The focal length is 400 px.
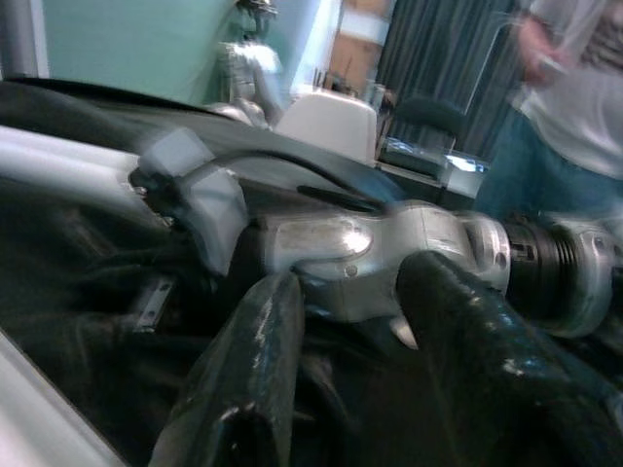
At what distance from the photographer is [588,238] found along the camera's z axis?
193 millimetres

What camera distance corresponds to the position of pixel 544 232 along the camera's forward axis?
195 mm

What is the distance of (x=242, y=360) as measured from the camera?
0.062 metres

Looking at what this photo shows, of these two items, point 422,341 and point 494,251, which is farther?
point 494,251

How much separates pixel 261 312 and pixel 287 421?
19mm

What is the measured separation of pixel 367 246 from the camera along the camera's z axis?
0.634ft

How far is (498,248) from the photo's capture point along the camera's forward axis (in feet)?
0.586

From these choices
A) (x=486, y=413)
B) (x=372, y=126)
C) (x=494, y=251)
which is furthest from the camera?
(x=372, y=126)

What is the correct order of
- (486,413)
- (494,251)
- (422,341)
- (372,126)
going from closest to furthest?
(486,413), (422,341), (494,251), (372,126)

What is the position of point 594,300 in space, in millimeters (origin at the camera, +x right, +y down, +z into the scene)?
(131, 32, 185)

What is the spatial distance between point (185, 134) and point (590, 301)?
0.209m

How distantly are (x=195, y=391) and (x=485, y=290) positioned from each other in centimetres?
5.6

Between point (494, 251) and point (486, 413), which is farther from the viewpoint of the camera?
point (494, 251)

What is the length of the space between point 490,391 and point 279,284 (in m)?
0.045

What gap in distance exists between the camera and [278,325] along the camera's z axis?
0.074 metres

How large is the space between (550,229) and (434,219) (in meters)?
0.067

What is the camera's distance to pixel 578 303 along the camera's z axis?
186 mm

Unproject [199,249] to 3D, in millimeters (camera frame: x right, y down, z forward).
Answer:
(-57, 8, 192)

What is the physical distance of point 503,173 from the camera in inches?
37.85

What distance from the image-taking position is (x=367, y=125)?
0.899m

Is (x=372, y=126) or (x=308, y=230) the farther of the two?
(x=372, y=126)

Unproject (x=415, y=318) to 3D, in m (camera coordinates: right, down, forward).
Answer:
(0.023, 0.020, 0.092)
